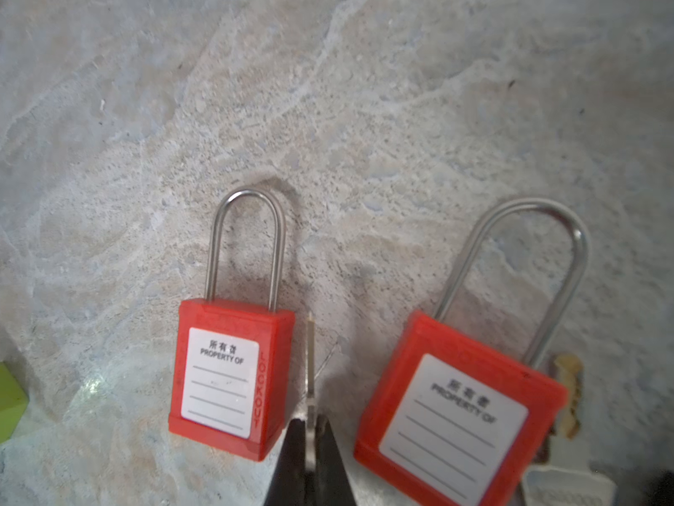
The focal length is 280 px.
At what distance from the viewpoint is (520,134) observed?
0.328 feet

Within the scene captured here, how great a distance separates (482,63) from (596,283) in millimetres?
73

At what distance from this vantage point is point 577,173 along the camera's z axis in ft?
0.318

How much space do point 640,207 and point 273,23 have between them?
0.445 feet

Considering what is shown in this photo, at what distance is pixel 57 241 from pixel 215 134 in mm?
102

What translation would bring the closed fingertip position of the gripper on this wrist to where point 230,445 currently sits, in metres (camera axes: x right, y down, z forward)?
(-0.024, 0.006, 0.001)

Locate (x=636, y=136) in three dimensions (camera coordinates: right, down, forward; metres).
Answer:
(0.084, -0.031, 0.095)

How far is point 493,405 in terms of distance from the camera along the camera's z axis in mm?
78

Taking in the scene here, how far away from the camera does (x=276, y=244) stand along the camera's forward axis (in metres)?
0.110

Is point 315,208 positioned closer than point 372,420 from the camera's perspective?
No

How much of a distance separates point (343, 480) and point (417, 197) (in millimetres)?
82

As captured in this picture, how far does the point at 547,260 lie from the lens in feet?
0.316

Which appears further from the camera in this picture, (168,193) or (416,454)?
(168,193)

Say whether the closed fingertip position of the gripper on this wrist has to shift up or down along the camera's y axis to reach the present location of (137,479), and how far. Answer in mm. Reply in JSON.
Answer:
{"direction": "down", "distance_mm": 42}

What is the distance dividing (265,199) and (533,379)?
0.098 m

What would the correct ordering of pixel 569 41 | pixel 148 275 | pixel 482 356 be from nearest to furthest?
1. pixel 482 356
2. pixel 569 41
3. pixel 148 275

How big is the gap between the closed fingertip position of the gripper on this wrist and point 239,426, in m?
0.021

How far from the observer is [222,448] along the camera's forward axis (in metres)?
0.091

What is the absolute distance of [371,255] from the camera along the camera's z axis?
0.344 feet

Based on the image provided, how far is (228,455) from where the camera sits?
11.0cm

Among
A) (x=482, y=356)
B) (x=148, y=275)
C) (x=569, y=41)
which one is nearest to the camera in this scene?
(x=482, y=356)

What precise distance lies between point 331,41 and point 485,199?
78 mm

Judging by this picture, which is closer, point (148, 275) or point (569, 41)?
point (569, 41)

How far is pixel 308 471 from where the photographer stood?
0.073 m

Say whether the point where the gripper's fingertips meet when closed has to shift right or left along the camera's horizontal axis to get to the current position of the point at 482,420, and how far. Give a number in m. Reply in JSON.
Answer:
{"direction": "right", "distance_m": 0.051}

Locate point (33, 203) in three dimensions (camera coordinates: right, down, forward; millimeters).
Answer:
(-164, -26, 135)

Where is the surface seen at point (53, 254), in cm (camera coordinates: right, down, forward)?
(-14.8, 0.0, 13.1)
